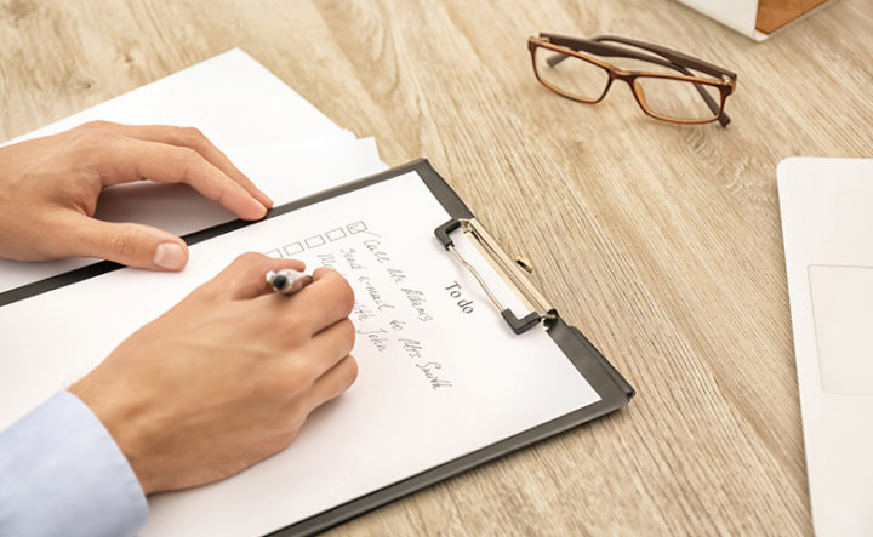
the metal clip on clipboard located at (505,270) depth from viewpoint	0.753 metres
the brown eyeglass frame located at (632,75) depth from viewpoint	0.867 metres
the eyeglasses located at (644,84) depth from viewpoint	0.899 metres
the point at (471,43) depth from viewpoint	0.945 metres
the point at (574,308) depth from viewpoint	0.746 metres
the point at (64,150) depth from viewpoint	0.794 metres
